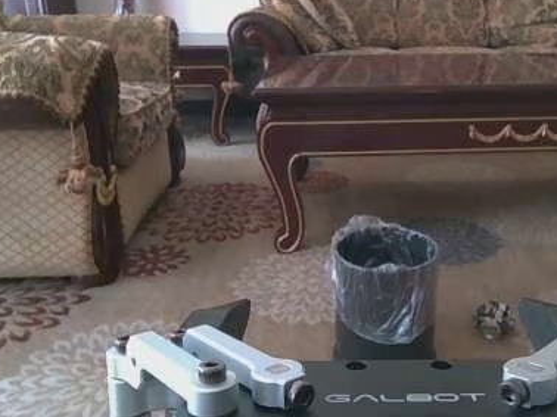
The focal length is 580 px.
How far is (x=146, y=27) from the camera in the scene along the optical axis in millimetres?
2168

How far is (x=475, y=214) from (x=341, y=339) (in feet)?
3.259

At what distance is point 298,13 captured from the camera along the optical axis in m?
2.788

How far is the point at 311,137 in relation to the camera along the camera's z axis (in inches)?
65.52

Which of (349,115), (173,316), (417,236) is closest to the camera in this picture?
(417,236)

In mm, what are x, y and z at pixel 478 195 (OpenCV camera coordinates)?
(772, -50, 2177)

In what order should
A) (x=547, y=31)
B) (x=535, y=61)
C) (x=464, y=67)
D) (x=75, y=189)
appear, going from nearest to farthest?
(x=75, y=189)
(x=464, y=67)
(x=535, y=61)
(x=547, y=31)

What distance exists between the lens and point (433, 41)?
3172 millimetres

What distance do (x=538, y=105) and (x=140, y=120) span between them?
1173mm

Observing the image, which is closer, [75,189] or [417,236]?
[417,236]

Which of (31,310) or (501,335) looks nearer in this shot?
(501,335)

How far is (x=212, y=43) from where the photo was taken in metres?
2.896

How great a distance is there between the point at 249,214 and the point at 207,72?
104.4cm

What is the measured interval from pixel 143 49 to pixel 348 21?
1132 millimetres

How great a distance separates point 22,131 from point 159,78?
787mm

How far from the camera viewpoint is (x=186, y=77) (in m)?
2.839

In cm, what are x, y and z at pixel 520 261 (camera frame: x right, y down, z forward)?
(71.1, 15.8, 164.3)

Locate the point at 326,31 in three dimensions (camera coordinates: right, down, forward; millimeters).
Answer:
(234, -864, 2795)

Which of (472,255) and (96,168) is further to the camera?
(472,255)

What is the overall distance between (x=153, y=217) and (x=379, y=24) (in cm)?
178.5

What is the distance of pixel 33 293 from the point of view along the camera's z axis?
5.429 ft

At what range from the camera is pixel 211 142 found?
3091mm

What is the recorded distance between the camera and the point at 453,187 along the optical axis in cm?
226.3
